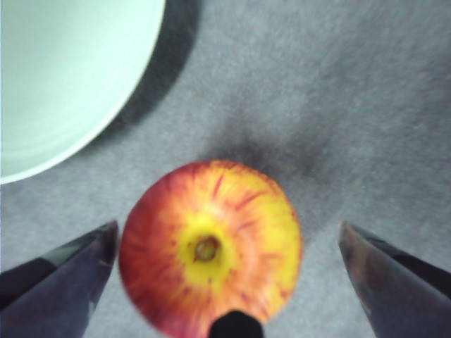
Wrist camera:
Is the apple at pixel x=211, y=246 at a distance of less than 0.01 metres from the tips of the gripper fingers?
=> No.
